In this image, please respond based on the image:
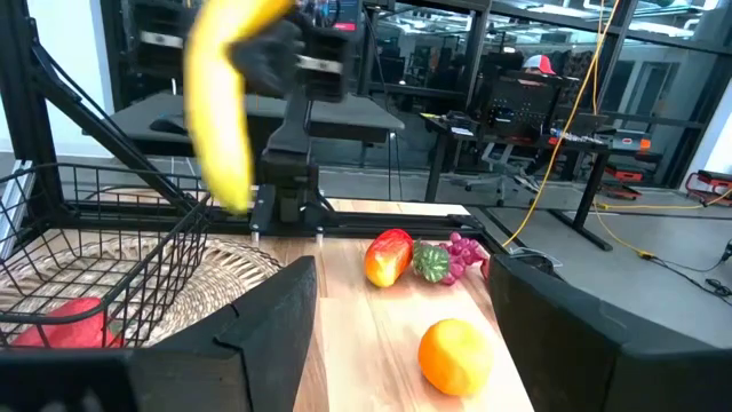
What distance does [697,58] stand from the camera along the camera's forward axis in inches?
150.01

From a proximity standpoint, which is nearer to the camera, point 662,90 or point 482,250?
point 482,250

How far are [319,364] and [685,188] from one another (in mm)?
5381

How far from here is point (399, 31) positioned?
11.524 ft

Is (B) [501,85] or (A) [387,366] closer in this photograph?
(A) [387,366]

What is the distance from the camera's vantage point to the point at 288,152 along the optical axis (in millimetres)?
593

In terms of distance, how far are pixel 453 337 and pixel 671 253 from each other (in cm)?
344.2

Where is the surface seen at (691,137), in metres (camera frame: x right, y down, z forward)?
(3.608, -0.766, 4.164)

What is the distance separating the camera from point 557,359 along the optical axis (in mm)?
73

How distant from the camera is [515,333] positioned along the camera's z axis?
8.9 cm

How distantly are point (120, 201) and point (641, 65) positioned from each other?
4688 millimetres

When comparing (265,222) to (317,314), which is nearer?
(317,314)

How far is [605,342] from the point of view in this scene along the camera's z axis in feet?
0.198

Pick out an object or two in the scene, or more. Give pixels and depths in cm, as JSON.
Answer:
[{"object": "red-yellow mango", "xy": [389, 256], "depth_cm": 53.5}]

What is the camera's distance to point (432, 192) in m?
2.842

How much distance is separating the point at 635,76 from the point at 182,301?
4680 mm

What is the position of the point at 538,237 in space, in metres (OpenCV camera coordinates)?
(1.270, 0.247, 2.851)

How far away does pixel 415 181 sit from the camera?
3.697m
